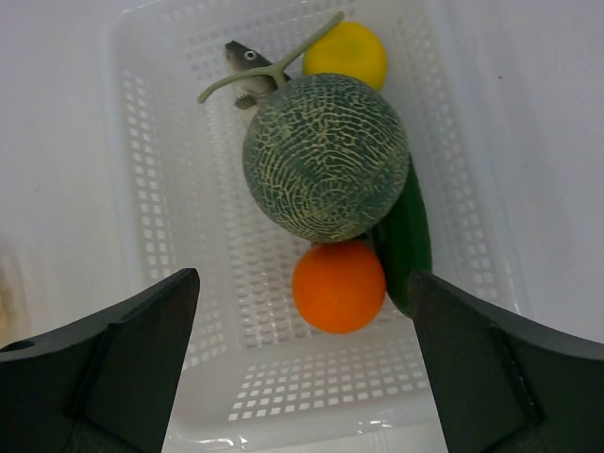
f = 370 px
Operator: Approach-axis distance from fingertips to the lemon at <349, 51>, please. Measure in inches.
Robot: about 8.9 inches
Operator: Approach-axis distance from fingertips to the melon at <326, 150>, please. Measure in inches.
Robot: about 3.7 inches
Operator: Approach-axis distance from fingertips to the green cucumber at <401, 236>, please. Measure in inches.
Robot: about 4.0 inches
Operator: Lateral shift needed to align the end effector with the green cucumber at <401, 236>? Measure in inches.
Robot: right: 3.0 inches
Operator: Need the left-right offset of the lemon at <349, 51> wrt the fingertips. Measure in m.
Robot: right: 0.039 meters
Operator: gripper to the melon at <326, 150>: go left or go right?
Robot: right
